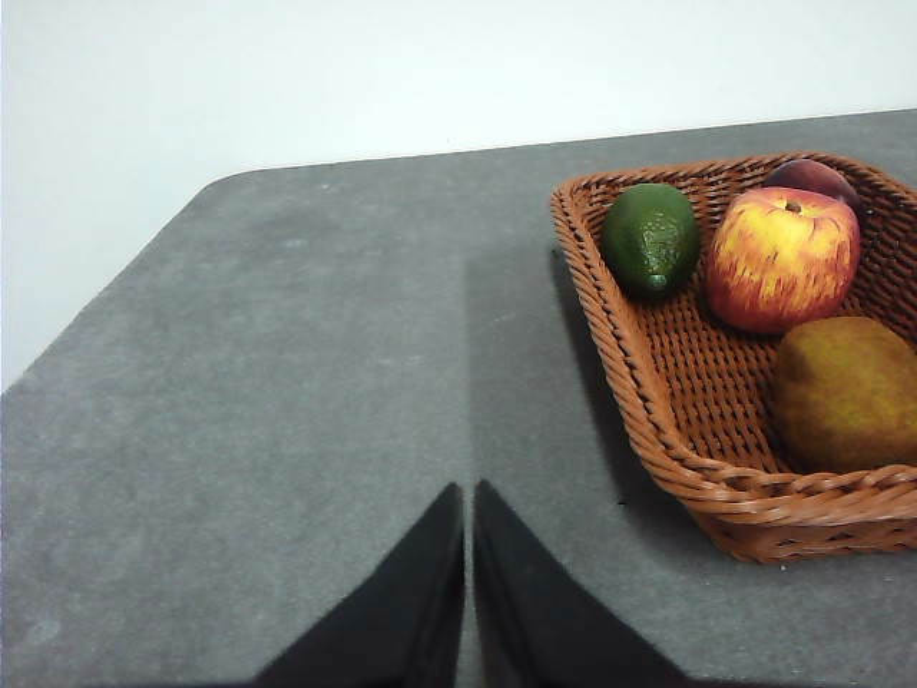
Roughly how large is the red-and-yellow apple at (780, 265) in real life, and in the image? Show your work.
Physical span ≈ 7.5 cm
Edges: (766, 333), (797, 189)
Span in pixels = √((797 - 766)² + (333 - 189)²) = 147 px
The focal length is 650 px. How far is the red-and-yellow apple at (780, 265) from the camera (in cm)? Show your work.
Distance from the camera = focal length · physical span / span in pixels = 650 · 7.5 / 147 = 33.2 cm
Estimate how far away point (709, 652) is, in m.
0.215
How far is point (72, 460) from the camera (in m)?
0.323
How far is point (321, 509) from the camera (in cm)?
28.2
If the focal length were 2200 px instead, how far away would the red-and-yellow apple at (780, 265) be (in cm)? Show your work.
Distance from the camera = focal length · physical span / span in pixels = 2200 · 7.5 / 147 = 112.2 cm
